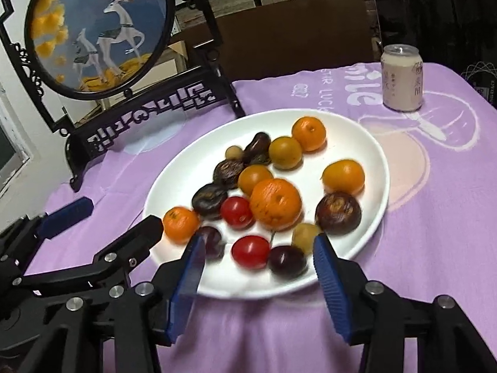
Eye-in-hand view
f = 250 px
Check whether the width of the big orange is under 2 centimeters. Write 1 for yes and 0 for no.

0

Which one is farther, camera-wise: the white plate or the black stand?

the black stand

From the camera, how far is the drink can in cm?

29.0 centimeters

